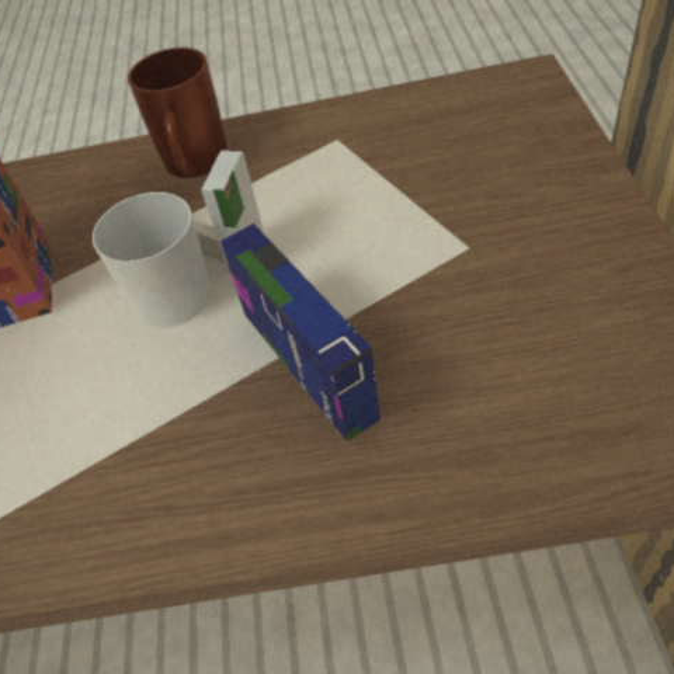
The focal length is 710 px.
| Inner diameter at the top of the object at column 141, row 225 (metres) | 0.078 meters |
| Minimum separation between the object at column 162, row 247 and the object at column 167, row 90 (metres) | 0.084 meters |
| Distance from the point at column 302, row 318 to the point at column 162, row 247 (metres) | 0.208 meters |
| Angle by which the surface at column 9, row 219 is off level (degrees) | 90 degrees |
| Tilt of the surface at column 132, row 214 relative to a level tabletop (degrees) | 87 degrees |
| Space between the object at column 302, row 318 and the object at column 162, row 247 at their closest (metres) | 0.032 meters |
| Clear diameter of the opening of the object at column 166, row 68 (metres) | 0.071 meters |
